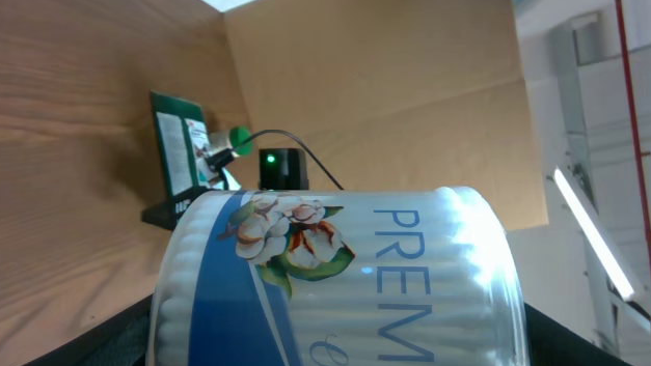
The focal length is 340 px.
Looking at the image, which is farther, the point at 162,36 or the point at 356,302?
the point at 162,36

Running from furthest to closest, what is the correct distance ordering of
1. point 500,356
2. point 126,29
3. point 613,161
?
1. point 613,161
2. point 126,29
3. point 500,356

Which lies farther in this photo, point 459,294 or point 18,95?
point 18,95

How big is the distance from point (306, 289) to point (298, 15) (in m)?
1.03

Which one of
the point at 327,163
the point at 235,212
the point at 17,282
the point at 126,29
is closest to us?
the point at 235,212

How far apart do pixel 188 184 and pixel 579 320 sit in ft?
11.85

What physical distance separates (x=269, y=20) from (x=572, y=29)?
7.804 feet

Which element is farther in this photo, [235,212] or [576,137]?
[576,137]

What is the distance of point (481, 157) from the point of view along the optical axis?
928mm

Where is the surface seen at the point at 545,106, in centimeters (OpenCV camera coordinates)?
(165.0, -57.6, 249.8)

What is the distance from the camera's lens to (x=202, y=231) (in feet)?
0.26

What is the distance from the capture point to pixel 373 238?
74mm

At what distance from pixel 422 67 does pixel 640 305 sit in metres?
3.05

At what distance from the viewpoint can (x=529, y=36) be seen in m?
2.38

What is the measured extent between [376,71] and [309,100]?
0.21 m

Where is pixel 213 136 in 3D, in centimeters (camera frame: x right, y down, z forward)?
(-25.1, -10.5, 75.8)

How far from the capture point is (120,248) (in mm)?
482

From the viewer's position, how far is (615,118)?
2367mm

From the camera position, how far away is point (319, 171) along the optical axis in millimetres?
1017

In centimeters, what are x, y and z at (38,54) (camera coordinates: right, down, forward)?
(-36.2, -16.2, 42.4)

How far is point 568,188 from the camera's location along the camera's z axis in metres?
2.66

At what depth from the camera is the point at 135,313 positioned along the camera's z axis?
74 millimetres

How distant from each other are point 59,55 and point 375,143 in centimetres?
72.9
